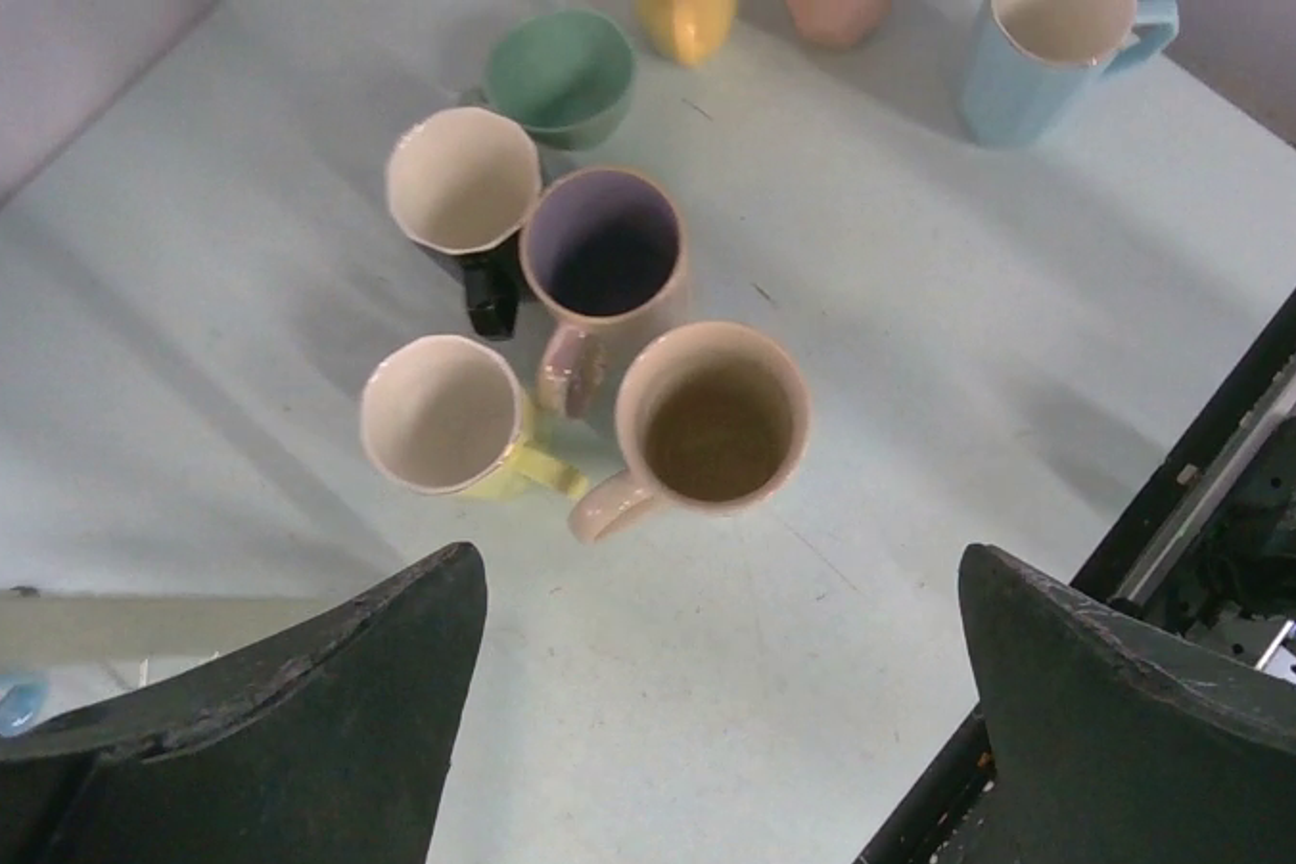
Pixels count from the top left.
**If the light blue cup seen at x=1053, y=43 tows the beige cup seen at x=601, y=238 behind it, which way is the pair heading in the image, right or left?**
Right

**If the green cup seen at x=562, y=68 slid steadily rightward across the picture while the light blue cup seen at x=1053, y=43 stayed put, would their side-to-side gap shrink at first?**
Yes

